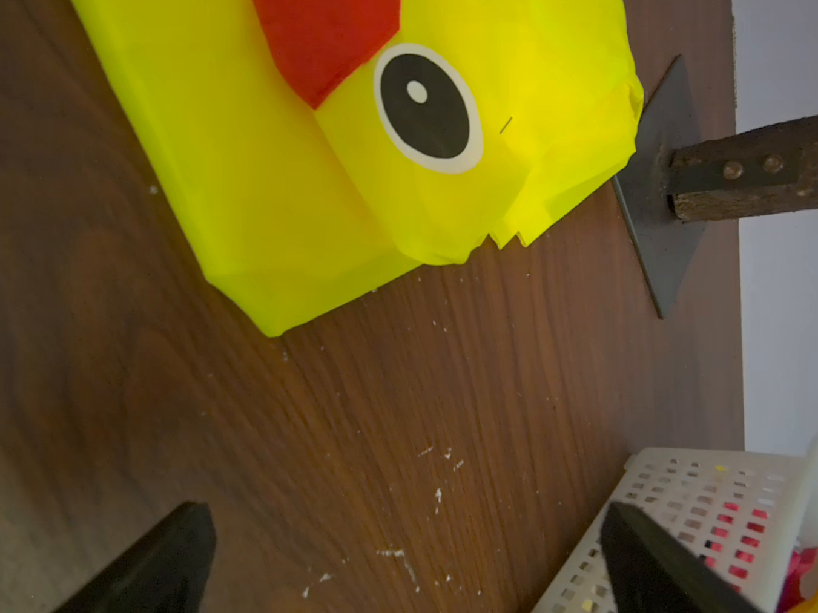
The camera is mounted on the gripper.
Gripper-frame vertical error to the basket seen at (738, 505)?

Down: 12.8 cm.

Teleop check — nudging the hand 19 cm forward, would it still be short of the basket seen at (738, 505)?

No.

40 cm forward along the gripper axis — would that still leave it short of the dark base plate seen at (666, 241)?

No.

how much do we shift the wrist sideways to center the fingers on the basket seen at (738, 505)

Right: 19.3 cm.

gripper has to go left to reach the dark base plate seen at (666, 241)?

No.

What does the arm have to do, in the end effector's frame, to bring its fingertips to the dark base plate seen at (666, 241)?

Right: 21.5 cm, then down: 4.0 cm, then forward: 24.2 cm.

